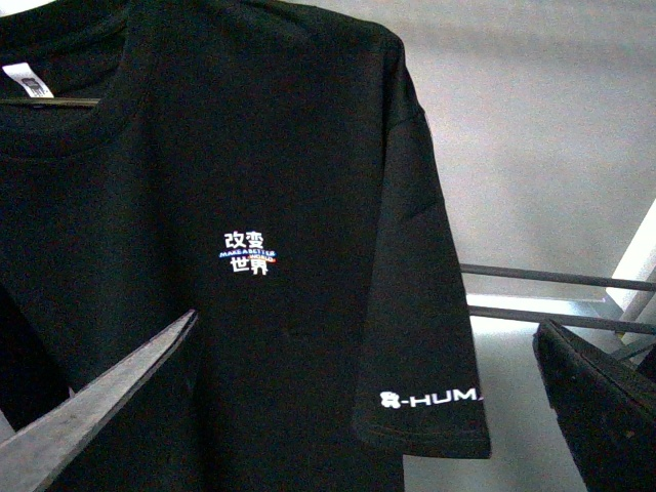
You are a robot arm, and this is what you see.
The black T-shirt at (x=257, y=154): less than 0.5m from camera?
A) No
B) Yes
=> B
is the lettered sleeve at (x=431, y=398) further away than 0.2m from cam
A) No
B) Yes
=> B
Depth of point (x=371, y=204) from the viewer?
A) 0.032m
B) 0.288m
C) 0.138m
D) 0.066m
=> B
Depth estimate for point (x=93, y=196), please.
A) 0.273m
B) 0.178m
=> A
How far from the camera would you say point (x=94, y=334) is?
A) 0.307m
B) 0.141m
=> A
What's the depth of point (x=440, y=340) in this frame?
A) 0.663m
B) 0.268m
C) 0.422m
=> B
